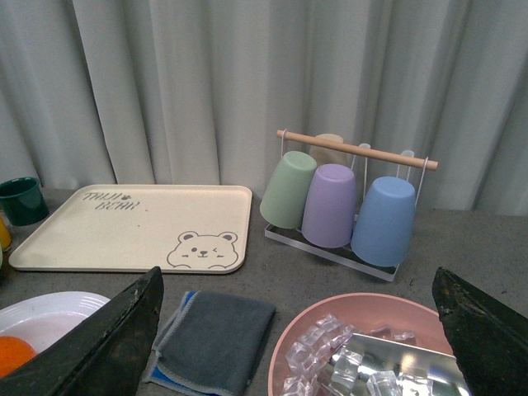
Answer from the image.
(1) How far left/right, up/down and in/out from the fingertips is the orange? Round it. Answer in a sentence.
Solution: The move that takes the tool tip to the orange, in its own frame, is 26 cm to the left, 23 cm down and 13 cm forward.
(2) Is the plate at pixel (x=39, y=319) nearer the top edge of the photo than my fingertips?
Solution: No.
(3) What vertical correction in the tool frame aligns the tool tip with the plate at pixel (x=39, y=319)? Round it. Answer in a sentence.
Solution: Relative to where the jaws point in the wrist view, the plate at pixel (x=39, y=319) is 26 cm down.
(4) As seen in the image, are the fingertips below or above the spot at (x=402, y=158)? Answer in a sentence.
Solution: In the image, the fingertips are below the spot at (x=402, y=158).
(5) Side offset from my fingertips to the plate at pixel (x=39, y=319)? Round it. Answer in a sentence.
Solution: Centering the tool tip on the plate at pixel (x=39, y=319) calls for a sideways translation of 29 cm to the left.
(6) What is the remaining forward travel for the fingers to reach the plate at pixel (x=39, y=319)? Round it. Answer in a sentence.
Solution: The approach depth from the fingertips to the plate at pixel (x=39, y=319) is about 20 cm.
